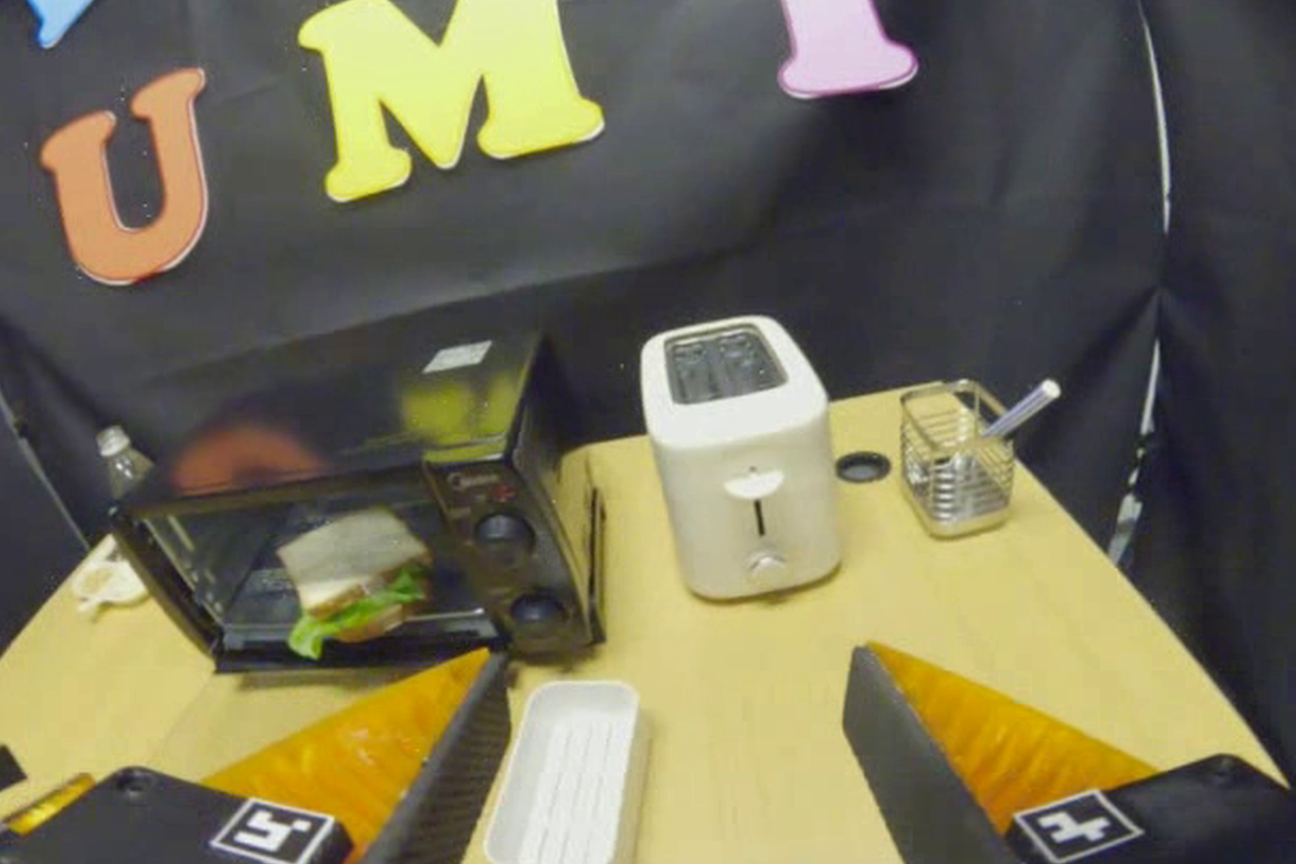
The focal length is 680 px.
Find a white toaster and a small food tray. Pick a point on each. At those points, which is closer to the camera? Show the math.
White toaster: at (730, 388), depth ≈ 47.0 cm
Small food tray: at (569, 792), depth ≈ 33.9 cm
Comparison: 33.9 < 47.0
Closer: small food tray
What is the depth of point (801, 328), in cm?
75.9
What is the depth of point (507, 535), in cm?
39.0
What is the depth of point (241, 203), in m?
0.730
